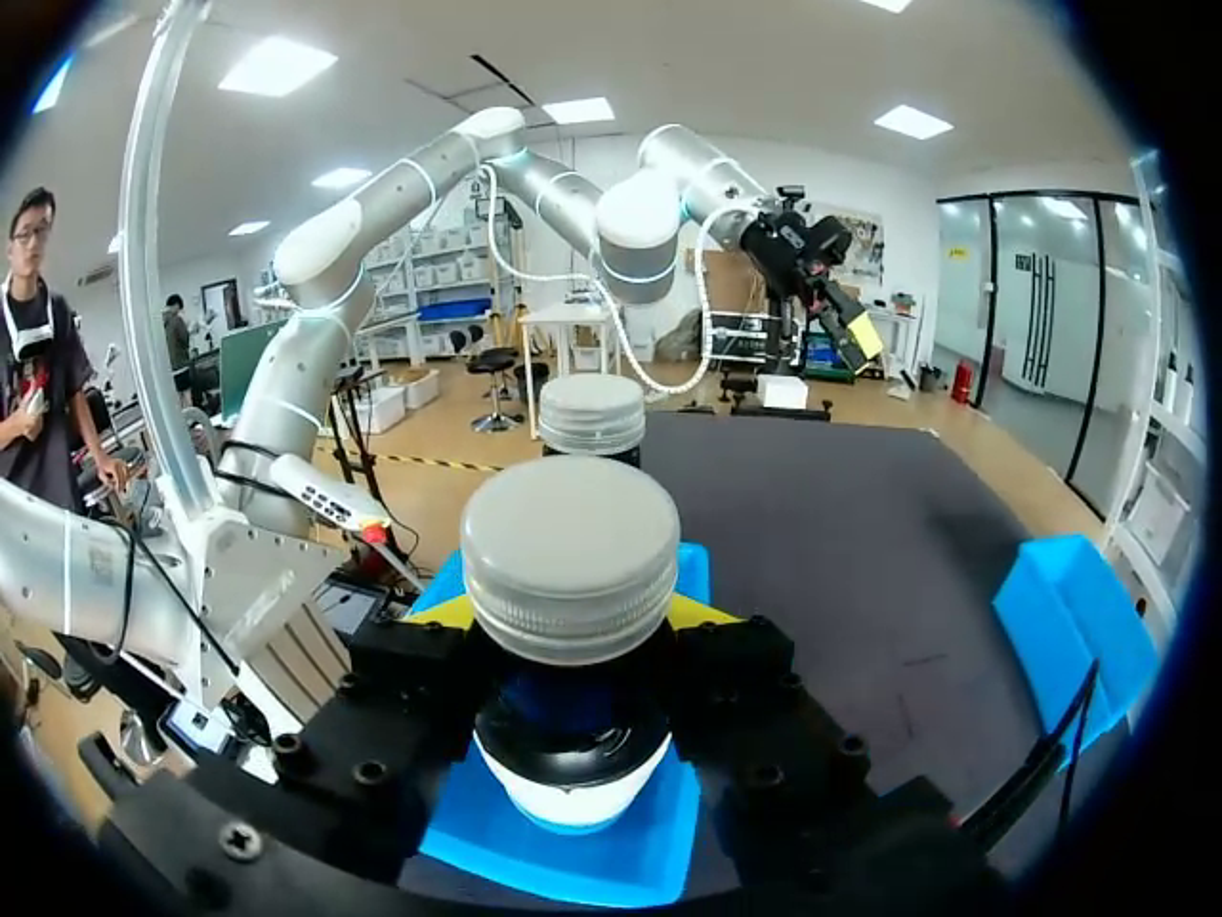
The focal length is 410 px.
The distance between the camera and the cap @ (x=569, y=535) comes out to eight centimetres.
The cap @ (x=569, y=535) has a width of four centimetres.
